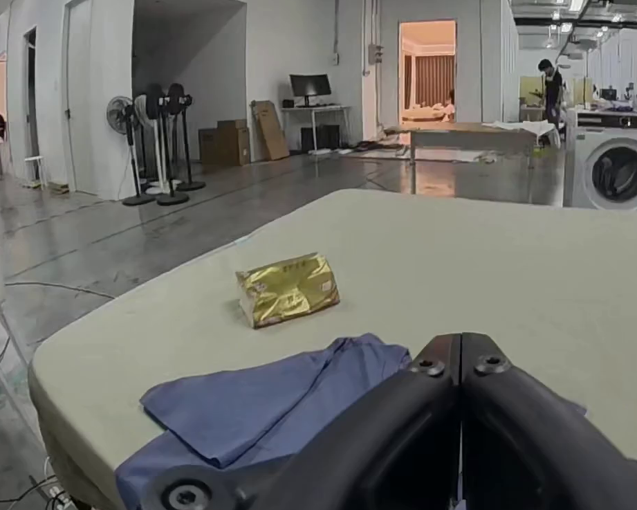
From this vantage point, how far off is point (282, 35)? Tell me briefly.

Point (282, 35) sits about 5.63m away.

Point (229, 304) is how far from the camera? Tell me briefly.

Estimated at 0.70m.

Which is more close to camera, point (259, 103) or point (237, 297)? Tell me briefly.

Pretty sure it's point (237, 297).

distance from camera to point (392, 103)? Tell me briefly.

Estimated at 6.95m.

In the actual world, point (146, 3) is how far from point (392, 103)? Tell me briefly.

I'd say 4.70m.

